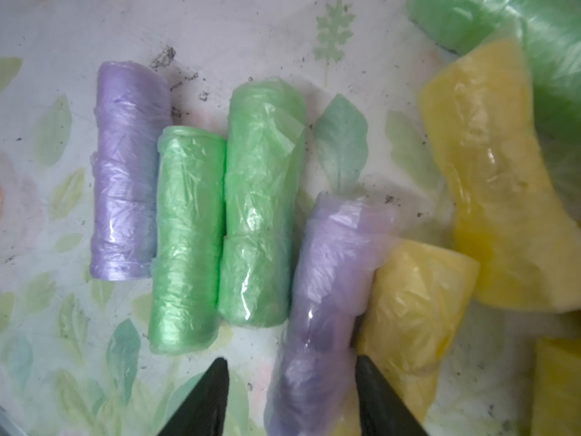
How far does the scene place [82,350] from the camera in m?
0.15

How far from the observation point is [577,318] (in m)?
0.12

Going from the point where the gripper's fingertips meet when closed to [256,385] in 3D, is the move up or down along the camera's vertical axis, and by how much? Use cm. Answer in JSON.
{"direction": "down", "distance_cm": 3.4}

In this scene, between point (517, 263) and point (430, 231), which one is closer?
point (517, 263)

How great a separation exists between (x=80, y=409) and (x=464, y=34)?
0.28m

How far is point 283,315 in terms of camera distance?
0.11 metres

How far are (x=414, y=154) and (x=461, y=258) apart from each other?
0.06 meters

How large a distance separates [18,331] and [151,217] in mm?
135

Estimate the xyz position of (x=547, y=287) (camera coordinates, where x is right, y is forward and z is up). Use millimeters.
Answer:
(95, 89, -24)

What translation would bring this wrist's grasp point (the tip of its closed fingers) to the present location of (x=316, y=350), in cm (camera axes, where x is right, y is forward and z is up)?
(1.0, 0.7, 0.2)

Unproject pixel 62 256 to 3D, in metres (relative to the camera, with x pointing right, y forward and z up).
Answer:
(-0.149, 0.159, -0.024)

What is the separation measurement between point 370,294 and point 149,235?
0.367 feet

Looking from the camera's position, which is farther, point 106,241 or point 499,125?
point 106,241

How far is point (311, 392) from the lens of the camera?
0.325 feet

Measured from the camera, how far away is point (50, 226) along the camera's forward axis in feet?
0.53

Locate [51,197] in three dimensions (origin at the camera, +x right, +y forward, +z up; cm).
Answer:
(-15.8, 16.2, 1.3)

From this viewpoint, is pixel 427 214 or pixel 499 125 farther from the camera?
pixel 427 214

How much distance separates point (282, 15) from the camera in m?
0.15

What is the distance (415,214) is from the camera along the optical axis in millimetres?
128

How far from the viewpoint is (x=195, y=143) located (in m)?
0.11

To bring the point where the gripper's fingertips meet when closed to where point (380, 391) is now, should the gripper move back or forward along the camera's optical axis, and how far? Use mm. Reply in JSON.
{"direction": "back", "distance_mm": 21}

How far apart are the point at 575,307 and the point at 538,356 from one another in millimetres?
39

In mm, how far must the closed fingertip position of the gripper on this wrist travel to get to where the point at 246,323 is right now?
27

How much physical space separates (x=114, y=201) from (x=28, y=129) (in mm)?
111

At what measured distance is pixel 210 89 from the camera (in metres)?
0.15
